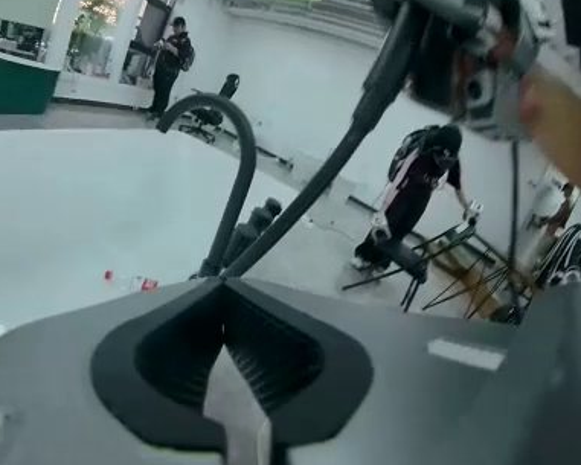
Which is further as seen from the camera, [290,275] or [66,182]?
[290,275]

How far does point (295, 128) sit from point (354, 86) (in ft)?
4.075

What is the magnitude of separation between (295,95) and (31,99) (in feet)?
12.747

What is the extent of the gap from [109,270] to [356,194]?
395.4 centimetres

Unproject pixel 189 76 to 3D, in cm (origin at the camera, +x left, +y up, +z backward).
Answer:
(174.1, 285.1, -329.9)

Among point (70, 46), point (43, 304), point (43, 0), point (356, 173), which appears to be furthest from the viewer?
point (356, 173)

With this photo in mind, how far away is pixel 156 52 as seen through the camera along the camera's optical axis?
2506 millimetres

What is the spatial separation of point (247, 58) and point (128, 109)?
2.433 metres

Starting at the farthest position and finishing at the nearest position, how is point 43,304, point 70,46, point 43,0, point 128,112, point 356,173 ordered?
1. point 356,173
2. point 128,112
3. point 70,46
4. point 43,0
5. point 43,304

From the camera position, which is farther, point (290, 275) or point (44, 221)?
point (290, 275)

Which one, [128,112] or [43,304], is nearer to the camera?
[43,304]

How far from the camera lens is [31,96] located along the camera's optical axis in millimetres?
1014

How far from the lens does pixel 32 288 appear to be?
1.332 ft

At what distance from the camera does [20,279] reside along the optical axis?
380 millimetres

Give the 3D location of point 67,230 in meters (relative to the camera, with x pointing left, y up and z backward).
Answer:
(0.680, -0.043, -0.518)

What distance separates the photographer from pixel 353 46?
308.7 cm

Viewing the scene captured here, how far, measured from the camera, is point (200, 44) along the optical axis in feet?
9.979

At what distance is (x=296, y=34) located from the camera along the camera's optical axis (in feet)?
10.340

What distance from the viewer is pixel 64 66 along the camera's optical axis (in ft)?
4.739

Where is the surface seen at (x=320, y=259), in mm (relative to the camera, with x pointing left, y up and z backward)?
(-243, -219, -1953)

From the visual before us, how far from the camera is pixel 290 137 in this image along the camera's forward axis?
3948 mm

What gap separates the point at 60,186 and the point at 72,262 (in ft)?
0.830

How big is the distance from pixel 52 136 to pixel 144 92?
3.445 meters
